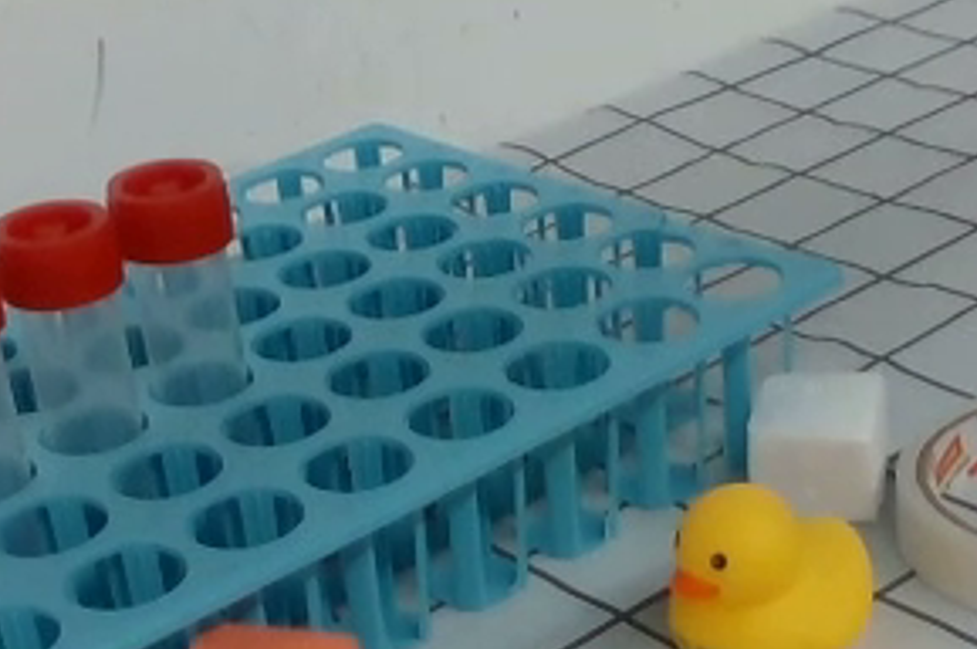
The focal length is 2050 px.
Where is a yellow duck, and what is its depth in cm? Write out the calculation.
Pixel: (775, 589)
Endpoints: (674, 577), (869, 596)
Apparent size = √((869 - 674)² + (596 - 577)²) = 196 px
Real size ≈ 4.8 cm
Depth = focal length · real size / apparent size = 2050 · 4.8 / 196 = 50.2 cm
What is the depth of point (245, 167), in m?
0.717
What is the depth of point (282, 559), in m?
0.453
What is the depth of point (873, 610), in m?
0.505
